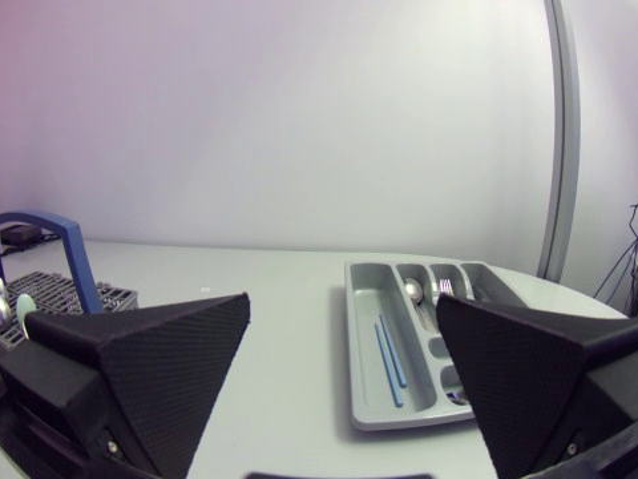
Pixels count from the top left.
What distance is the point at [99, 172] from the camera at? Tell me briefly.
The estimated depth of the point at [99, 172] from the camera is 790 millimetres.
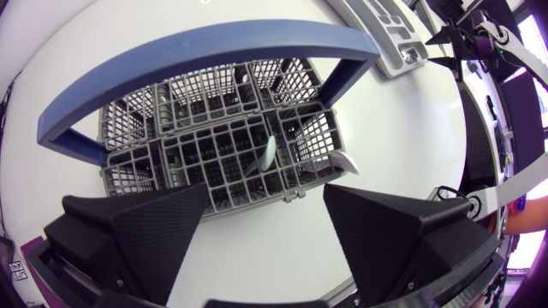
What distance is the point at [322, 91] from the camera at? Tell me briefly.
The estimated depth of the point at [322, 91] from the camera is 167 millimetres.
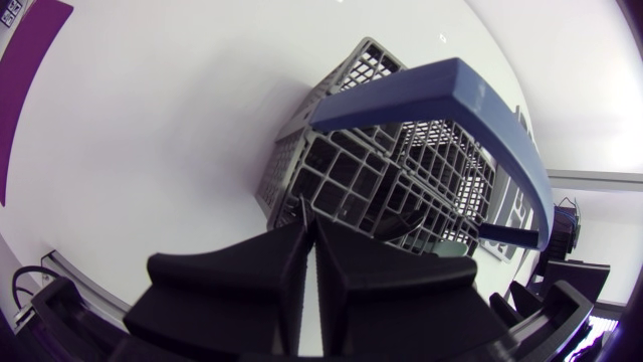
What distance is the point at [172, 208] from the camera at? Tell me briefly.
The estimated depth of the point at [172, 208] from the camera is 205 millimetres.
